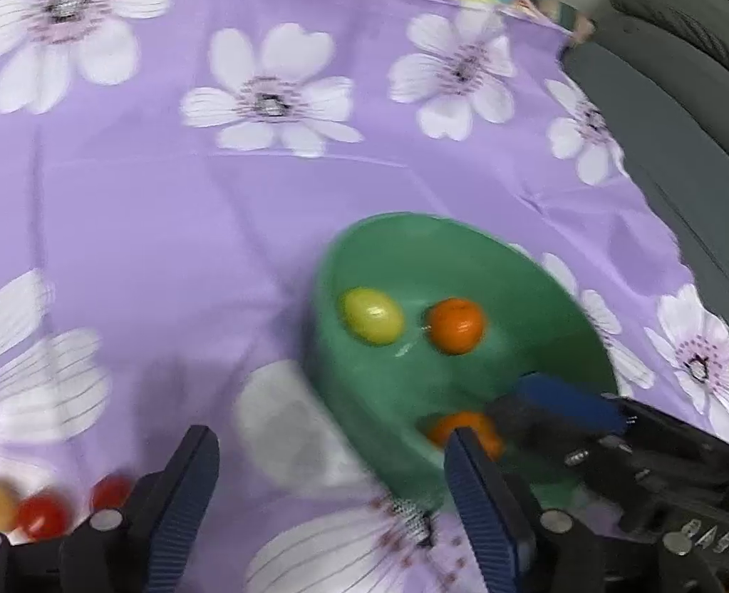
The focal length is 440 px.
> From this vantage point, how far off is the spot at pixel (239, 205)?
0.353 meters
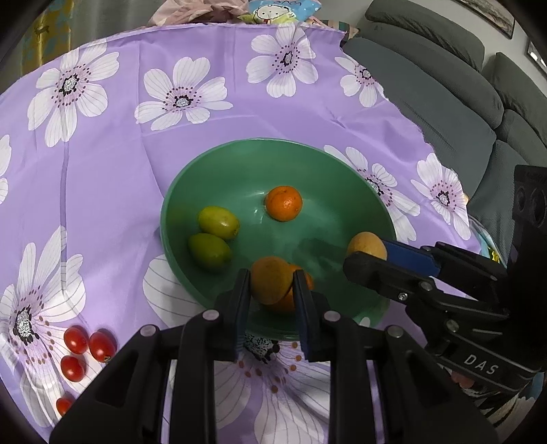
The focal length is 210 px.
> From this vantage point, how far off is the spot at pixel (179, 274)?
0.117 meters
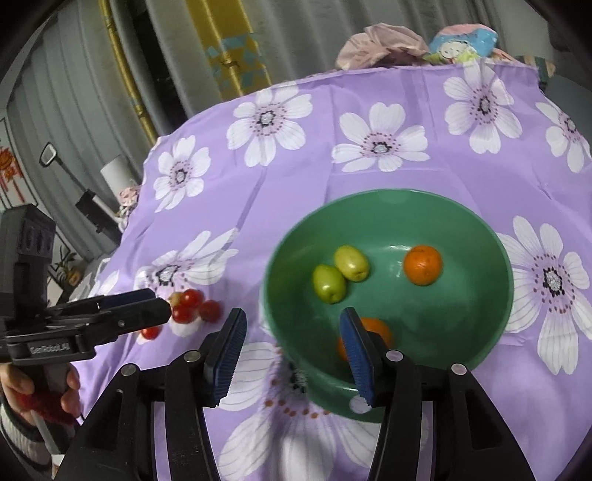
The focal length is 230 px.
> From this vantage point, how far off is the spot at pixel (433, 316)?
0.187 meters
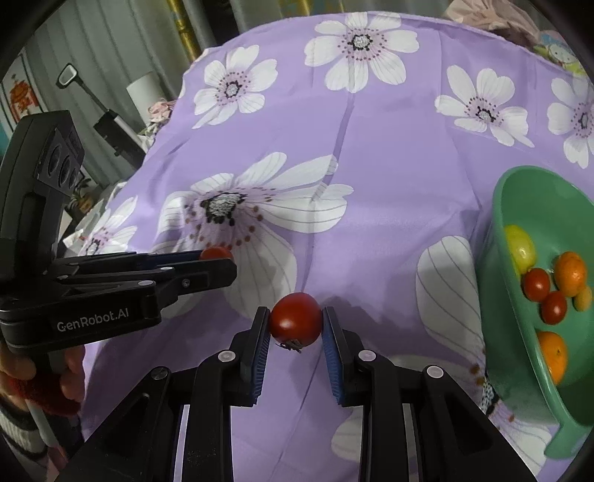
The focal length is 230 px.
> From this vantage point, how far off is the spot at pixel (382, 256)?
0.160 meters
